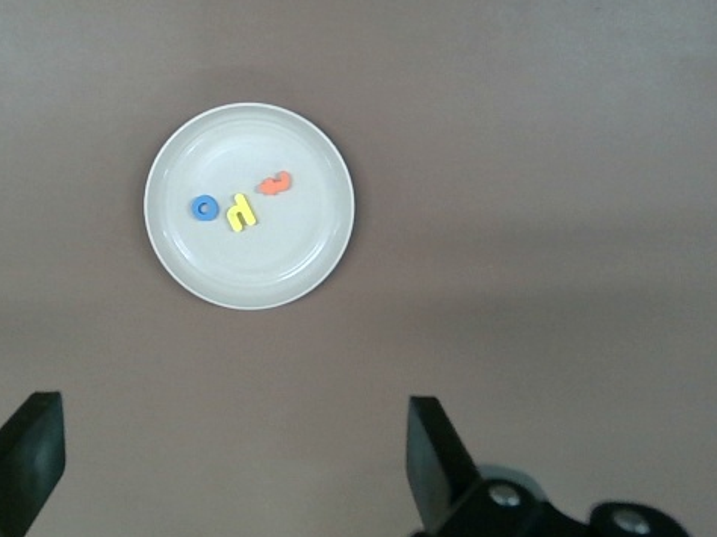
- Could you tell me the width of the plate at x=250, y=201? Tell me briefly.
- The plate at x=250, y=201 is roughly 19.9 centimeters across.
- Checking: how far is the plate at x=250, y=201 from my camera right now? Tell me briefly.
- The plate at x=250, y=201 has a depth from the camera of 57.5 centimeters.
